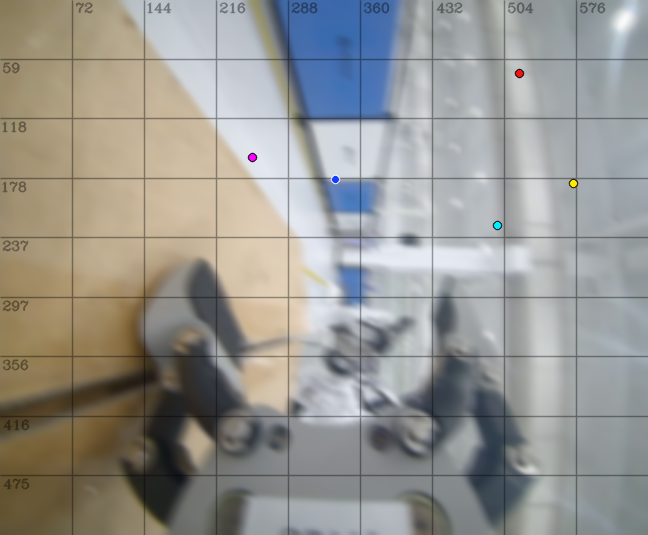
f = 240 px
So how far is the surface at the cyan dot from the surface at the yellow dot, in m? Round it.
1.4 m
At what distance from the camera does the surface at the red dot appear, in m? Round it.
4.3 m
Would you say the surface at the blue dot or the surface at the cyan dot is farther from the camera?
the surface at the cyan dot
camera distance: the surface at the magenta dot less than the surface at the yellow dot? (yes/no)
yes
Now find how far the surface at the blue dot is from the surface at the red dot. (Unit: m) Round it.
4.3 m
